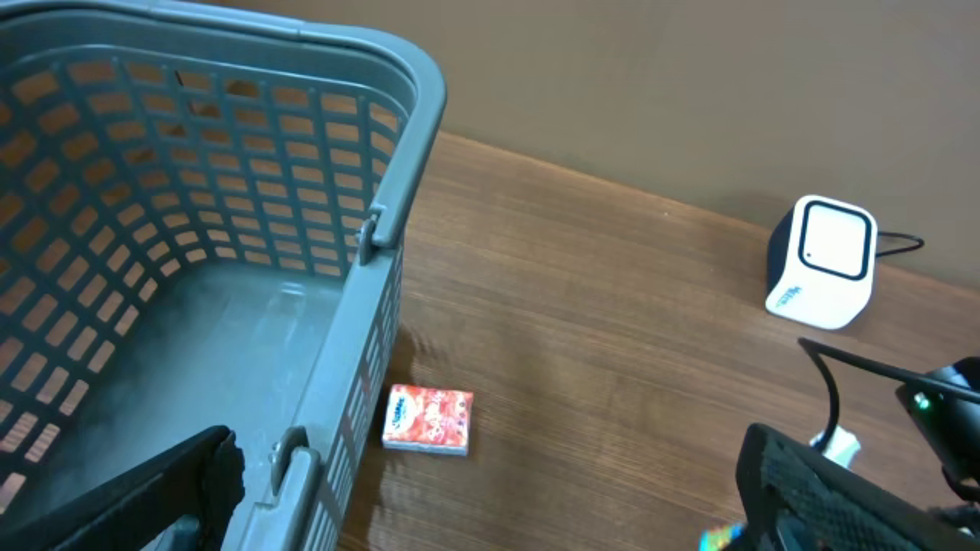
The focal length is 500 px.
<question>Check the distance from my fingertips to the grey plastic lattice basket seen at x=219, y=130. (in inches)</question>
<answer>14.8 inches.</answer>
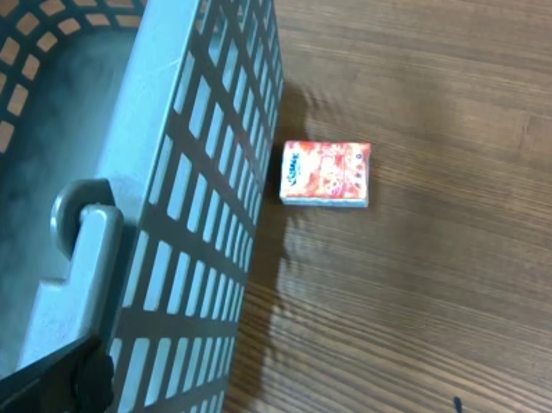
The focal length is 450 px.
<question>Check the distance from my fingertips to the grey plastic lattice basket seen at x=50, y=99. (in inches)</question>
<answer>17.0 inches.</answer>
